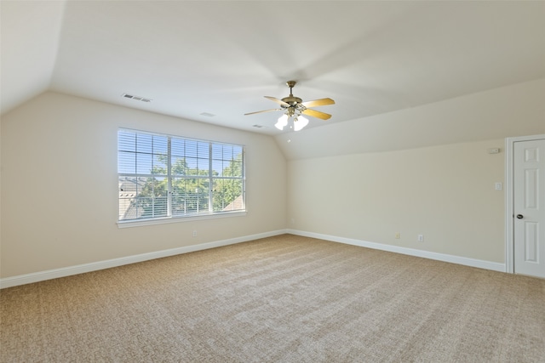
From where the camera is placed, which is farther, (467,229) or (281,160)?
(281,160)

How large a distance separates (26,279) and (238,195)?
12.6ft

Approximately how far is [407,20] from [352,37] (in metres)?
0.45

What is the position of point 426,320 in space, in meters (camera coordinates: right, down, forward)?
(1.56, 1.42, 2.63)

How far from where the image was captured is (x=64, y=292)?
3312mm

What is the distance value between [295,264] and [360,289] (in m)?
1.31

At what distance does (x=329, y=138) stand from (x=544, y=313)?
14.0ft

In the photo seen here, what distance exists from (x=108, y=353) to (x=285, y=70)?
325 cm

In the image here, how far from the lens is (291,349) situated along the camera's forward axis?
7.16 ft

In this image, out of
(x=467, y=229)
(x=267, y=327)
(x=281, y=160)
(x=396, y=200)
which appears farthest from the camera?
(x=281, y=160)

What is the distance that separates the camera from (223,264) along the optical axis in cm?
445

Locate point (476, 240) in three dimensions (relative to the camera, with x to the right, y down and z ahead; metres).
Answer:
(3.46, 1.00, 4.38)

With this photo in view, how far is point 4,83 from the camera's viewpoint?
8.61ft

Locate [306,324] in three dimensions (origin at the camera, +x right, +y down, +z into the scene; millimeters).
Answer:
(335, 1425, 2570)

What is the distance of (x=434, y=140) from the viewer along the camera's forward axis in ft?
15.5

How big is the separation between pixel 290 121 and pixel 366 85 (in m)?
1.92

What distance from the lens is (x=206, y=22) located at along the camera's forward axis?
2174mm

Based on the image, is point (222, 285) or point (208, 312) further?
point (222, 285)

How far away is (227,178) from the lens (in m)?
6.03

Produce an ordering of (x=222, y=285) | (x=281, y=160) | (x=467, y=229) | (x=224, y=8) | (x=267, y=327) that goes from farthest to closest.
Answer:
(x=281, y=160), (x=467, y=229), (x=222, y=285), (x=267, y=327), (x=224, y=8)

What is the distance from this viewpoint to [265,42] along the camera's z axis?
2463 millimetres

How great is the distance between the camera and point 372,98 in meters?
3.94
